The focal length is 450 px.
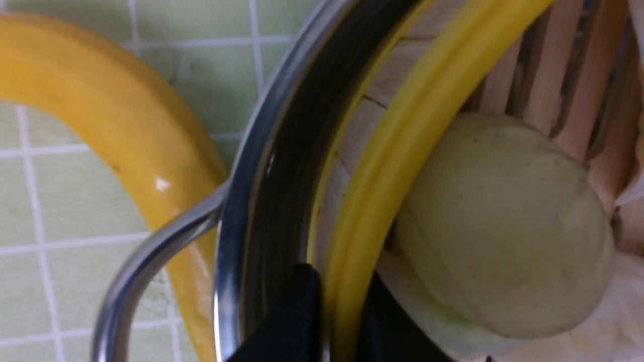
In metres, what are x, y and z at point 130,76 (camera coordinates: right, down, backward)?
(-0.065, -0.037, -0.154)

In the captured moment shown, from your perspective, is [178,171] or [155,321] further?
[155,321]

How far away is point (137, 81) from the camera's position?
0.154 metres

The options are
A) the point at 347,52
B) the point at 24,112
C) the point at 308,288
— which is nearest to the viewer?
the point at 308,288

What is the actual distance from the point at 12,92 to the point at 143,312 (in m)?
0.098

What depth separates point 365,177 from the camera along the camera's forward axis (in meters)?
0.087

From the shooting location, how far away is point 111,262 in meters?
0.188

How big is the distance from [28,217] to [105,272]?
0.037m

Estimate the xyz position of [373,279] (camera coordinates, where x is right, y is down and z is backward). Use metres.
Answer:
(0.011, 0.021, -0.105)

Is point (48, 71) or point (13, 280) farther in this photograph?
point (13, 280)

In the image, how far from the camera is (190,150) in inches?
6.19

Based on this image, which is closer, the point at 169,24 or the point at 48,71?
the point at 48,71

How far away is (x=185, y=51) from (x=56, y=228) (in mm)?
88

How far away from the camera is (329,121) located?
0.476 ft

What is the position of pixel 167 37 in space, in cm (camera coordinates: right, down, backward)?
(-6.2, -5.9, -18.1)

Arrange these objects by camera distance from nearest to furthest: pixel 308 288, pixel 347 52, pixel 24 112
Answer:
pixel 308 288
pixel 347 52
pixel 24 112

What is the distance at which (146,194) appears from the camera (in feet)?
0.511

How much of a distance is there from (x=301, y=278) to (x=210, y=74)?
0.114 m

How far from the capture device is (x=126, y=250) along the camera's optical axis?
188mm

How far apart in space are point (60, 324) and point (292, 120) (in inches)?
5.22

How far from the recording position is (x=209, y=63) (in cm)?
18.5

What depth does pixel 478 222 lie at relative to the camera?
11.8cm

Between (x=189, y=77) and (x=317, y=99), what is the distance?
7.0 cm
